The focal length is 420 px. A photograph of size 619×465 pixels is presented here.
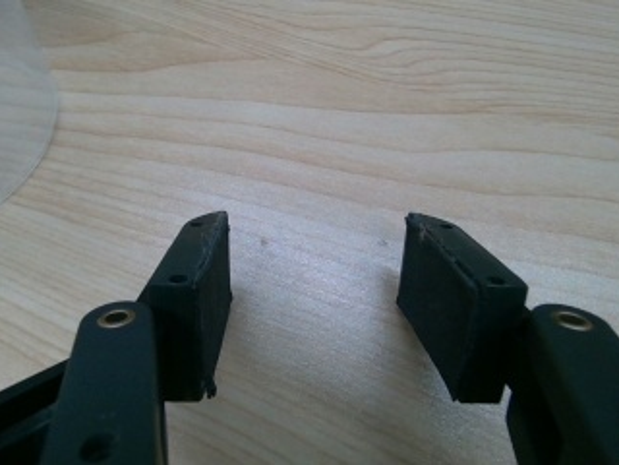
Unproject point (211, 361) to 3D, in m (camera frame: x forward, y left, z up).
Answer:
(0.077, 0.018, -0.024)

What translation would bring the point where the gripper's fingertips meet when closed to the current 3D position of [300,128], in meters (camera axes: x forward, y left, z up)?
(0.027, 0.004, 0.041)

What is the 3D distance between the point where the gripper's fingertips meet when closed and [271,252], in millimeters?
13

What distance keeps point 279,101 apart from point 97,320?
105 millimetres

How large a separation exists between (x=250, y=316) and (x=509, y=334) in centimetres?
6.1

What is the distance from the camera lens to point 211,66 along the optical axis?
15.4cm

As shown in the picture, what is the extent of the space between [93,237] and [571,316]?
0.115m

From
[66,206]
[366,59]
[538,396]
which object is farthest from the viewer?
[366,59]

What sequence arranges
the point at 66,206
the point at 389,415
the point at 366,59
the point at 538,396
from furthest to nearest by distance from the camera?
the point at 366,59 > the point at 66,206 > the point at 389,415 > the point at 538,396

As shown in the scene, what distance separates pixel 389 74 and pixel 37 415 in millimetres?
144

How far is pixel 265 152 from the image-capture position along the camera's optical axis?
0.442ft

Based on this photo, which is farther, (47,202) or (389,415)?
(47,202)

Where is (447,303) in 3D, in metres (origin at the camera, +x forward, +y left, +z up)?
(0.077, -0.024, -0.013)

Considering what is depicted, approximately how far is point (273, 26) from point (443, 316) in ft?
0.449

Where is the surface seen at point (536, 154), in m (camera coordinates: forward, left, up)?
(0.137, -0.071, 0.025)

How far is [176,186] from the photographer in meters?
0.127

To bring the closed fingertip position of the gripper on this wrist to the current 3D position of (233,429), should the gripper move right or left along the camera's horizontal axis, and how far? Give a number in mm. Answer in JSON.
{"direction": "left", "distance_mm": 19}

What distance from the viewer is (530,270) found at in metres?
0.117

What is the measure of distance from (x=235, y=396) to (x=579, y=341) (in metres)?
0.071

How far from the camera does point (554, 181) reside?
131mm

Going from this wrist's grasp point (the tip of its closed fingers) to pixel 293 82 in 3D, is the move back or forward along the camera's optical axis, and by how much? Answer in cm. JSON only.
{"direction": "forward", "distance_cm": 3.8}

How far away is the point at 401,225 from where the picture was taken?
12.3 centimetres

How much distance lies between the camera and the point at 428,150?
0.136 m

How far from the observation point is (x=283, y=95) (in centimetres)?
14.7

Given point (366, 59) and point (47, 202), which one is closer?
point (47, 202)

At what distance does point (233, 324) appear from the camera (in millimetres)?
107

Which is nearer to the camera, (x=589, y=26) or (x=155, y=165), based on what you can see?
(x=155, y=165)
